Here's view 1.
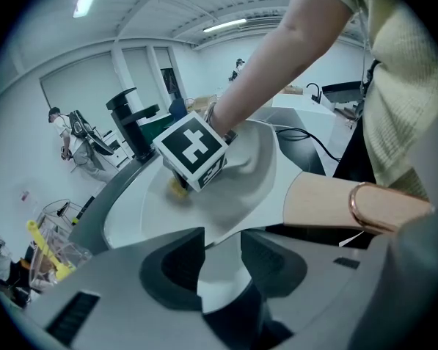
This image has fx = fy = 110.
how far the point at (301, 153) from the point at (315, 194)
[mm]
Around 147 mm, point to point.
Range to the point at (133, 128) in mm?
It's 233 mm away.
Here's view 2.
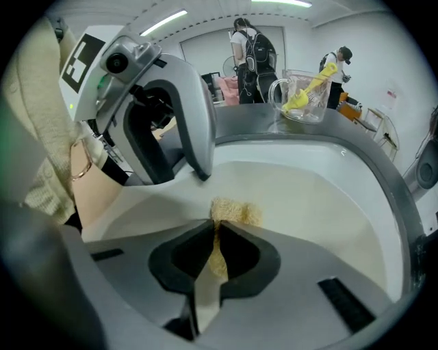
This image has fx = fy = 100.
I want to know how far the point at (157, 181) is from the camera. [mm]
80 mm or so.
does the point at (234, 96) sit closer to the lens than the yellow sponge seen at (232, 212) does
no
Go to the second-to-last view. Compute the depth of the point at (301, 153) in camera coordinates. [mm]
Estimated at 183 mm.
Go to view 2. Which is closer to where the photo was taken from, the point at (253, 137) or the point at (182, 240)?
It's the point at (182, 240).
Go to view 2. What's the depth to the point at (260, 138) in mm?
Depth: 146 mm.
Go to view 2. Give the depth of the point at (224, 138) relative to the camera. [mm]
That's 152 mm.
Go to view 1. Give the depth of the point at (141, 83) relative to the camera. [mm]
Maybe 1948 mm.
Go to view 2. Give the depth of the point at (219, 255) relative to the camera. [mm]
107 mm.
